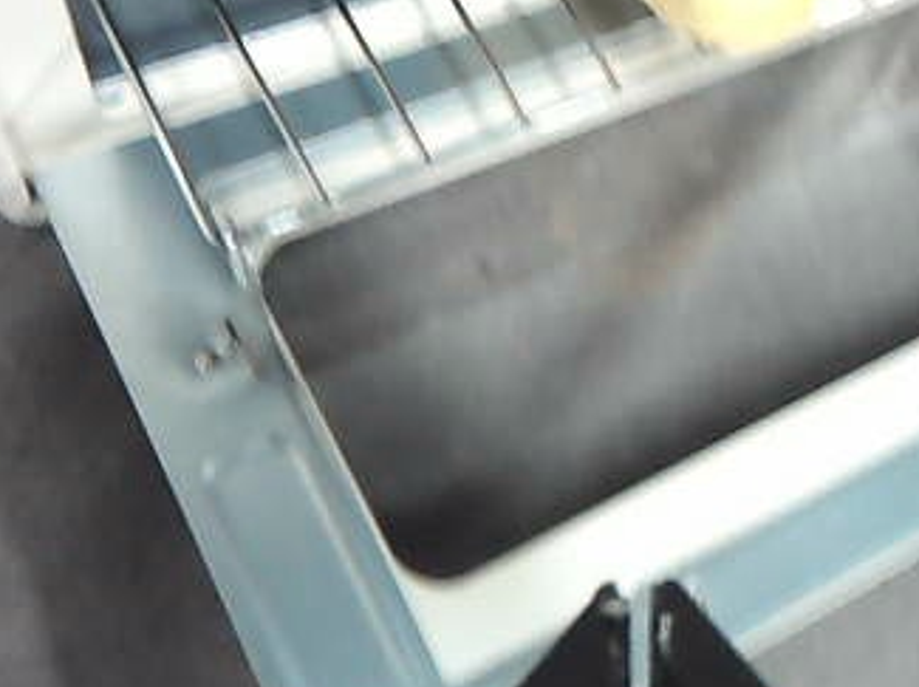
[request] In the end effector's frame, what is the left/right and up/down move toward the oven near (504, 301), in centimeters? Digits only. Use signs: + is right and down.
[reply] [-3.7, 4.3]
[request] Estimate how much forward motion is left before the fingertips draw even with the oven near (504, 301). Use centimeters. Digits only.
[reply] 20.4
